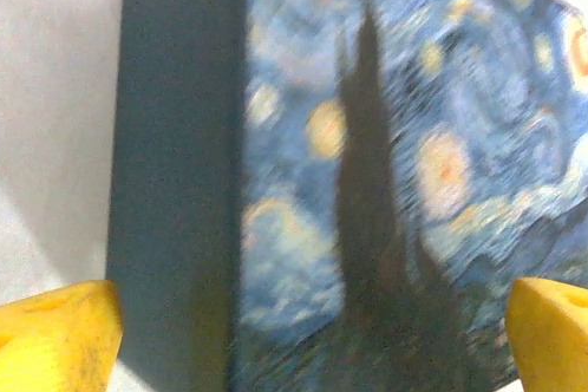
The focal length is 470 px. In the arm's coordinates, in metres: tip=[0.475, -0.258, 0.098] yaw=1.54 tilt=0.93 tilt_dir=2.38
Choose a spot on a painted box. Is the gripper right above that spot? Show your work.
Painted box: pixel (355, 113)
Where the gripper would land: (312, 305)
Offset right in the image: about 0.007 m
Offset up in the image: about 0.038 m
Image right, in the arm's axes = (cos(yaw), sin(yaw)) = (cos(1.54), sin(1.54)) = (0.031, 1.000)
Image up, in the arm's axes = (-sin(yaw), cos(yaw)) = (-1.000, 0.031)
Move = offset right * image right + offset up * image up = 0.007 * (0.031, 1.000) + 0.038 * (-1.000, 0.031) = (-0.038, 0.008) m
Target = tip + move = (0.475, -0.258) + (-0.038, 0.008) = (0.437, -0.250) m
Distance to move = sqrt((-0.038)^2 + 0.008^2) = 0.039 m
Lined up (within 0.02 m)? 0.039 >= 0.02, so no
